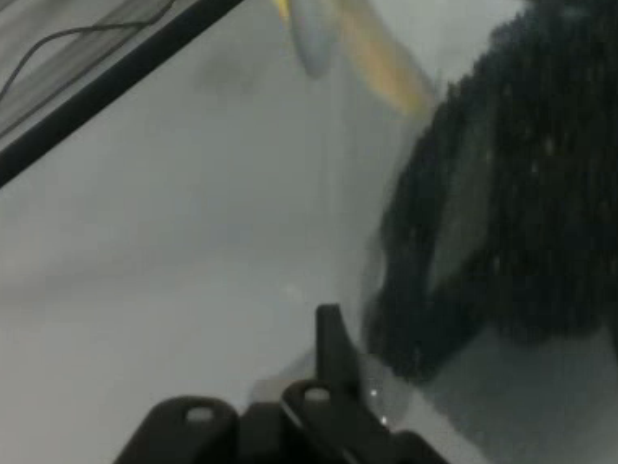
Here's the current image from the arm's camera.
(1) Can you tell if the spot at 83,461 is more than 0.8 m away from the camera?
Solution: yes
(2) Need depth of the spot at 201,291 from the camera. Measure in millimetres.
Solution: 1302 mm
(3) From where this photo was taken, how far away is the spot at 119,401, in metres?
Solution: 1.222 m
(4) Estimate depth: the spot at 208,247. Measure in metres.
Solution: 1.368 m
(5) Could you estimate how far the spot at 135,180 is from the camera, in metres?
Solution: 1.612 m
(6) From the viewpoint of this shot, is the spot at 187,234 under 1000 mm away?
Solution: no
